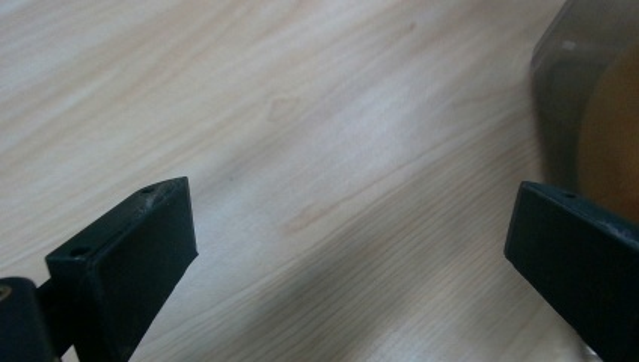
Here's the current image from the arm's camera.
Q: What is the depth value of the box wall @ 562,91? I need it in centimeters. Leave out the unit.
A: 19.1
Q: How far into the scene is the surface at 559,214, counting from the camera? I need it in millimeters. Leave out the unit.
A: 74
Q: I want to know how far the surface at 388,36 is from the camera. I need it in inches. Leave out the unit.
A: 8.0
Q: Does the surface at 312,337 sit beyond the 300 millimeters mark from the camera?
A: no
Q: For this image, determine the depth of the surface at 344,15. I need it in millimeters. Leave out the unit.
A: 208
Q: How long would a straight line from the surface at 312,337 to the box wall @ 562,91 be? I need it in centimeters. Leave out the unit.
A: 19.6
